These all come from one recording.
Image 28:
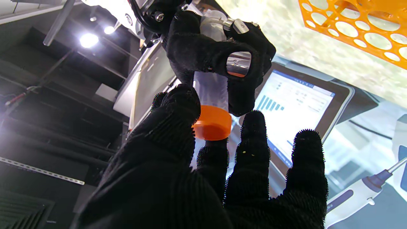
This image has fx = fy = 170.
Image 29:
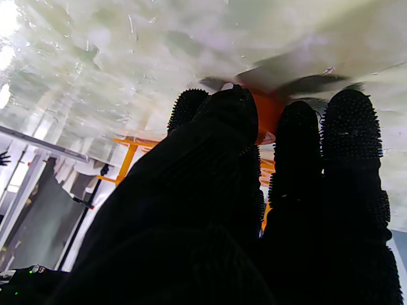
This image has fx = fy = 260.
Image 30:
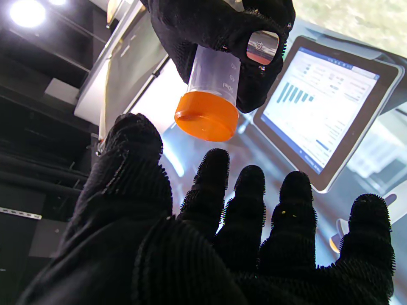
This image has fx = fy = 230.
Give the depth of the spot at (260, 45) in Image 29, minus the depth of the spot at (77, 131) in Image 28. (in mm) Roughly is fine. -3190mm
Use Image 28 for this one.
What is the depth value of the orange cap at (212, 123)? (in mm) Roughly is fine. 127mm
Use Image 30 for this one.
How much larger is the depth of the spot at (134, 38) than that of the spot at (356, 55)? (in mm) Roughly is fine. 1399mm
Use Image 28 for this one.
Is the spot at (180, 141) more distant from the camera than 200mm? no
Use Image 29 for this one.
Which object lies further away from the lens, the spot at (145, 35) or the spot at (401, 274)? the spot at (401, 274)
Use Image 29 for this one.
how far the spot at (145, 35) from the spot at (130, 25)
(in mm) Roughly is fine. 6mm
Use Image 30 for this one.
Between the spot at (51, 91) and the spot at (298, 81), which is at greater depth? the spot at (51, 91)
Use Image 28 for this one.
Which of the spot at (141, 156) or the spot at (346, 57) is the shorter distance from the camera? the spot at (141, 156)
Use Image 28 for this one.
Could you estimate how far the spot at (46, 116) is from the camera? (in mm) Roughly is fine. 2926mm
